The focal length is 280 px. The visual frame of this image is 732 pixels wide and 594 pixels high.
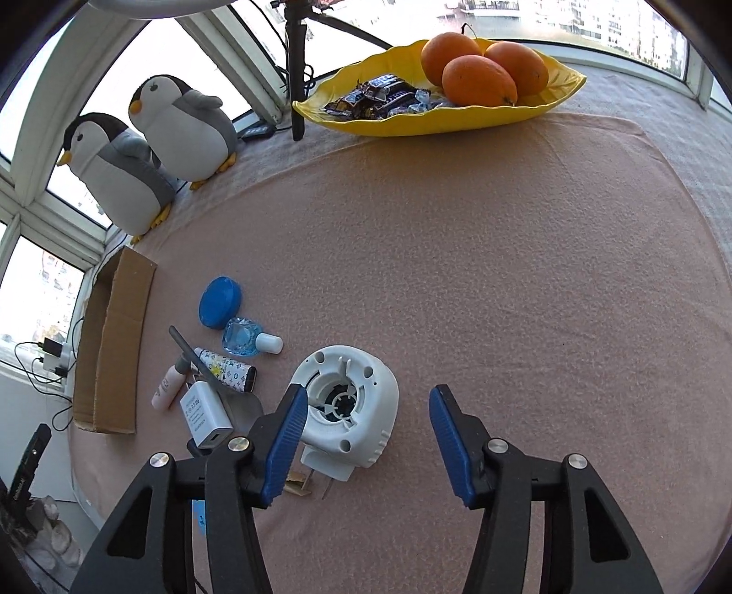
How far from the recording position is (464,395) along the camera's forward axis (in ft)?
0.510

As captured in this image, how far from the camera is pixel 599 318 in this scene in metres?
0.137

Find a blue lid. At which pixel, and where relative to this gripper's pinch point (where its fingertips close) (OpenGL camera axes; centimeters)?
(220, 302), offset (-13.5, 5.2, -10.5)

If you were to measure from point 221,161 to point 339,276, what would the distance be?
1.044ft

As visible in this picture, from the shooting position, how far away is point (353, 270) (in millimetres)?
209

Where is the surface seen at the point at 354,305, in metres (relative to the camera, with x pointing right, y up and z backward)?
(-0.009, 0.009, -0.199)

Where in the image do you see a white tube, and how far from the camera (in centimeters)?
(167,386), 22.5 centimeters

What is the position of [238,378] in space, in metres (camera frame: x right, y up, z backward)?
(-0.101, -0.047, -0.203)

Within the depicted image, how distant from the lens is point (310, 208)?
24.9cm

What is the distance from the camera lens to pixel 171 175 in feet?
1.222

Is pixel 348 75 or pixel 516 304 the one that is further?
pixel 348 75

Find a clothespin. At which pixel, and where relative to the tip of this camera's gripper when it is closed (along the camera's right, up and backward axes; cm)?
[298, 480], offset (-4.8, -7.3, -3.6)

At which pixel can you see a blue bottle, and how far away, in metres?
[245,338], 0.209 metres

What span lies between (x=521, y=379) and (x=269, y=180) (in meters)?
0.321

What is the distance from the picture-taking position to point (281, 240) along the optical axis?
0.814 ft

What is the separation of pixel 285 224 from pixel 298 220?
1.4 centimetres

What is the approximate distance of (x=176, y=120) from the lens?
254mm

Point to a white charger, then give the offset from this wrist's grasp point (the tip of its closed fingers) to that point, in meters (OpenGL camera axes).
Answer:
(204,414), offset (-0.131, -0.040, -0.061)

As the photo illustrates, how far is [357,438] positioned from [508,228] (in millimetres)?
168

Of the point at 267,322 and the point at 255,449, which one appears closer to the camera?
the point at 255,449

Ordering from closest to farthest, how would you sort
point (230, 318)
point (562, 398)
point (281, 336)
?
1. point (562, 398)
2. point (281, 336)
3. point (230, 318)

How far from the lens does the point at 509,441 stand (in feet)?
0.451

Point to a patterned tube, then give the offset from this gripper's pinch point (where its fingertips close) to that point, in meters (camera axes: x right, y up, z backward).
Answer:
[227,368], offset (-0.116, -0.004, -0.081)
